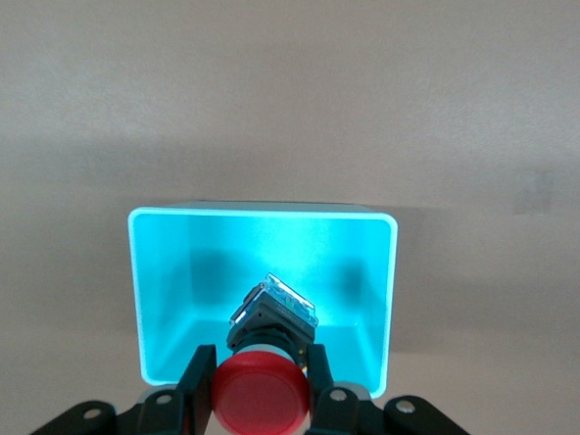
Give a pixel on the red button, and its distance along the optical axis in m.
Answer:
(261,398), 0.136 m

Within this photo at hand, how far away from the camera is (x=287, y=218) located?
0.885 ft

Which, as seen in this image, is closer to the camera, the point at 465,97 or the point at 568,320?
the point at 465,97

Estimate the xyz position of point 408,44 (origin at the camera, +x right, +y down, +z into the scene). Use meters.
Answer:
(0.075, -0.110, 0.243)

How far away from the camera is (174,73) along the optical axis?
0.840 feet

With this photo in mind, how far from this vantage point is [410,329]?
11.13 inches

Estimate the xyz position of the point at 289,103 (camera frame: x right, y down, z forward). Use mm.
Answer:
(0, -76, 255)

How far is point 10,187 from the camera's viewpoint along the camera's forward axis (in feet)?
0.918

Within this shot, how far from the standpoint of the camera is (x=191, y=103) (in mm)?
259

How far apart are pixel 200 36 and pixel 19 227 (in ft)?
0.652

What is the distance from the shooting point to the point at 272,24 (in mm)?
246

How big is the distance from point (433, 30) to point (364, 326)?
0.198m

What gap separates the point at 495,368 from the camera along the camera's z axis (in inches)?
11.21

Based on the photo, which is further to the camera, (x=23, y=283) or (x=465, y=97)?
(x=23, y=283)

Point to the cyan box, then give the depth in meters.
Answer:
[166,278], 0.242 meters

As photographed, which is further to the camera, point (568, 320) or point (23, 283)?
point (23, 283)

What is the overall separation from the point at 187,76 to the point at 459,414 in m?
0.324

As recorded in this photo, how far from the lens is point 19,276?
294 mm

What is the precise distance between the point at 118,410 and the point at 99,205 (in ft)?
0.573
